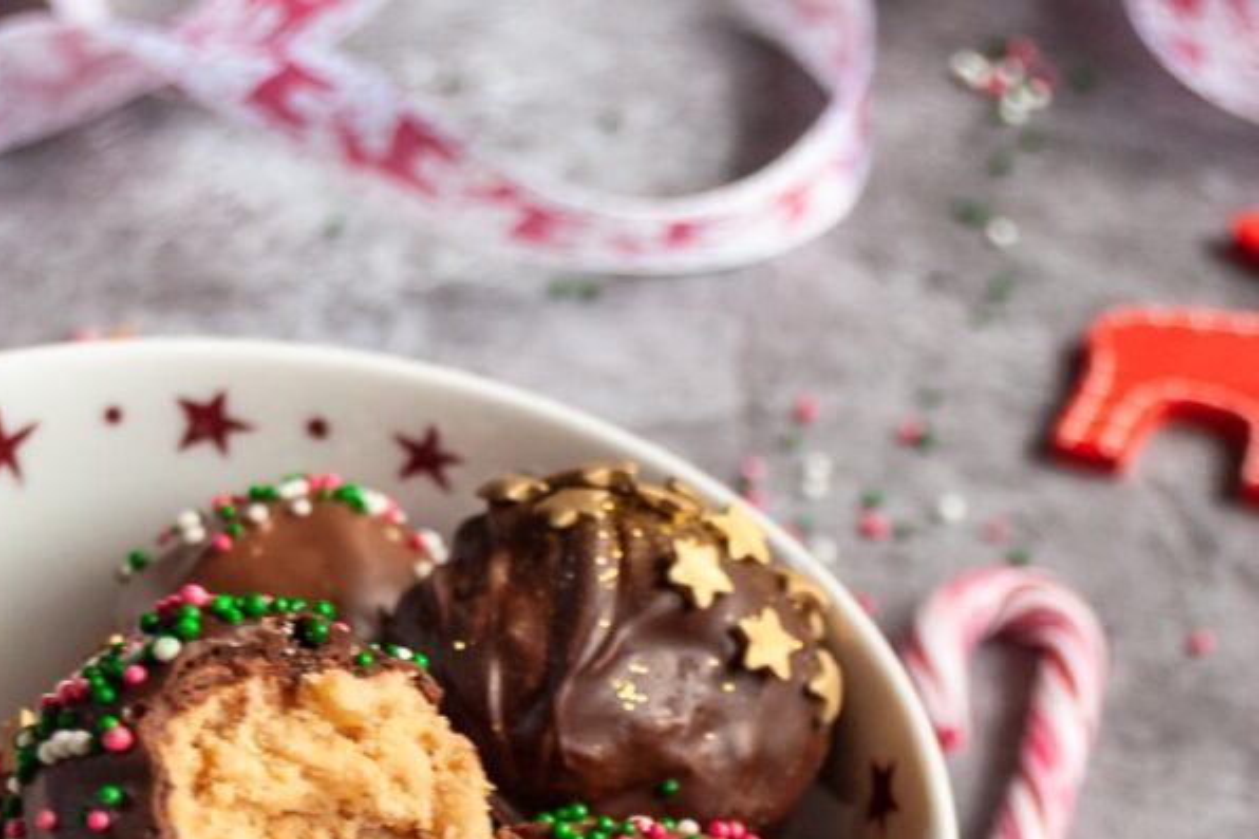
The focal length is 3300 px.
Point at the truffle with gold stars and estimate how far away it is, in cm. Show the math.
Position in the image: (628, 647)
Edges: (434, 571), (831, 728)
Apparent size = sqrt((831 - 434)**2 + (728 - 571)**2) = 427 px
True size ~ 3.3 cm
Distance from the camera = focal length * true size / apparent size = 3300 * 3.3 / 427 = 25.5 cm
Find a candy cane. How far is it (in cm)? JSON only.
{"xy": [1046, 711], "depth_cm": 32.6}
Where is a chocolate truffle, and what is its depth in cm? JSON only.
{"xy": [248, 829], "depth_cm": 22.7}
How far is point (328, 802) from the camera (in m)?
0.230
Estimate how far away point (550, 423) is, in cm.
27.8
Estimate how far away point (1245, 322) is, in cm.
37.9
